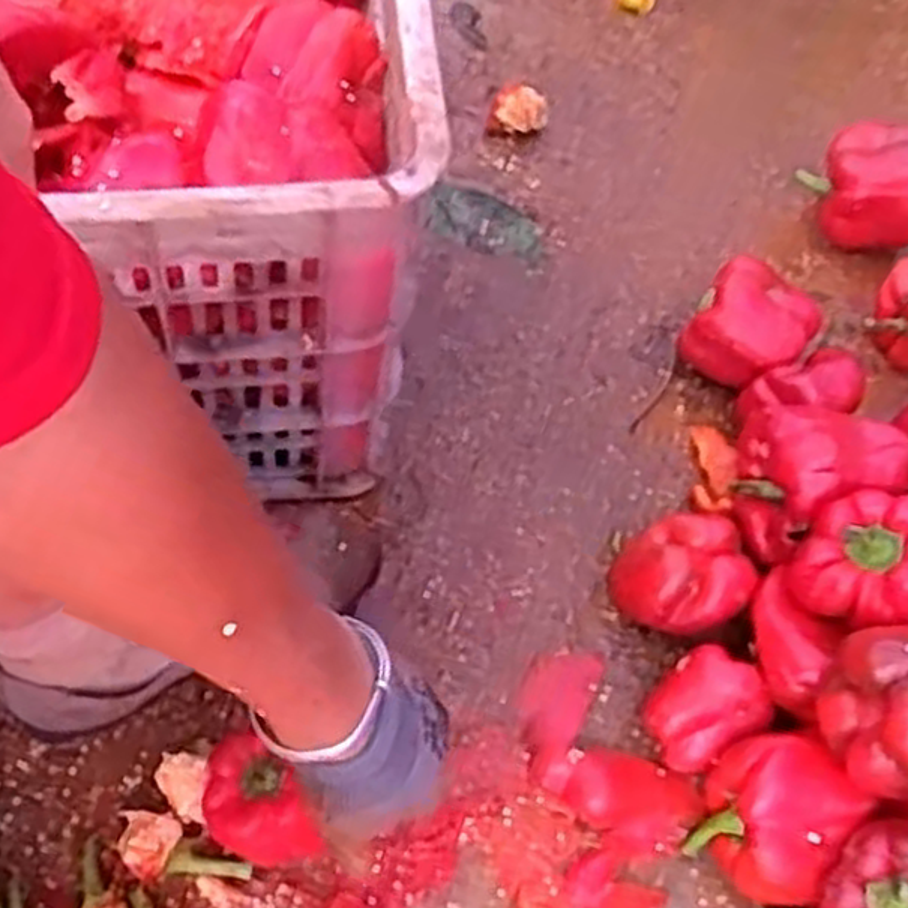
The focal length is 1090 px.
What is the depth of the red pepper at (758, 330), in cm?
77.3
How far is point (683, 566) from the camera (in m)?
0.669
